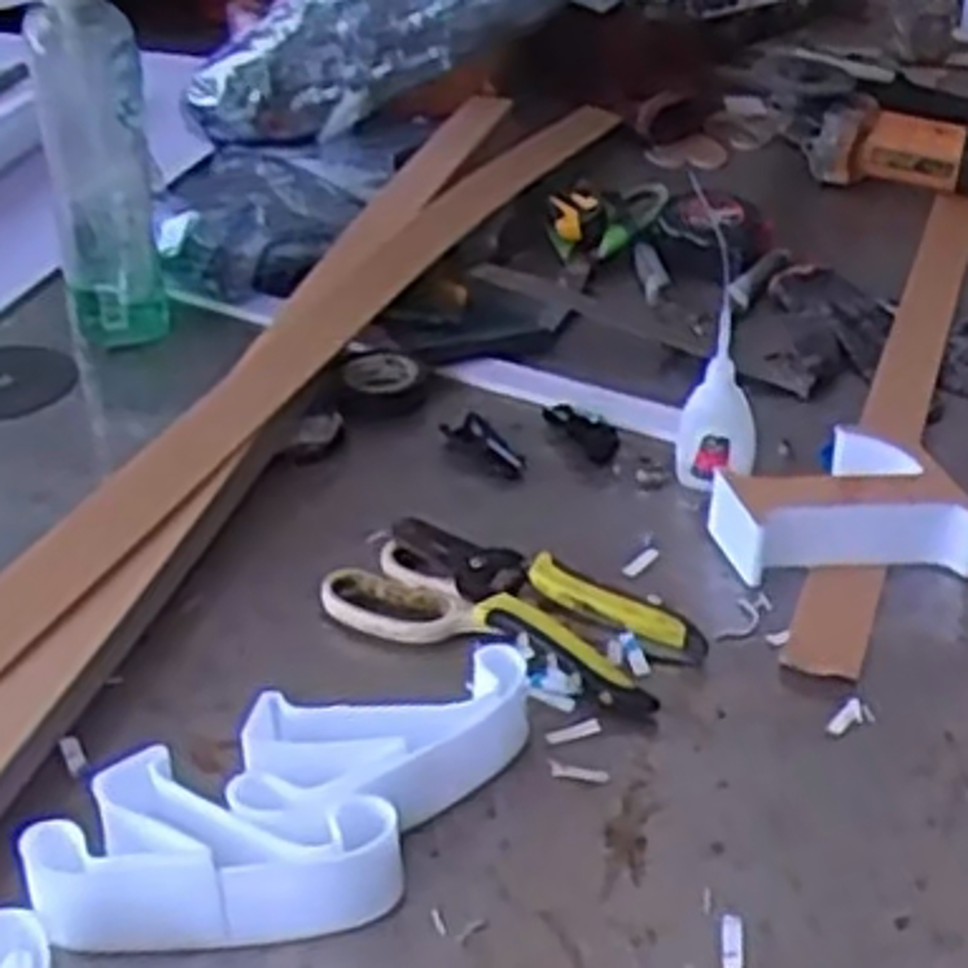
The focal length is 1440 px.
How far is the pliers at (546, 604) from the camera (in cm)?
73.3
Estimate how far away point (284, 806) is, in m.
0.574
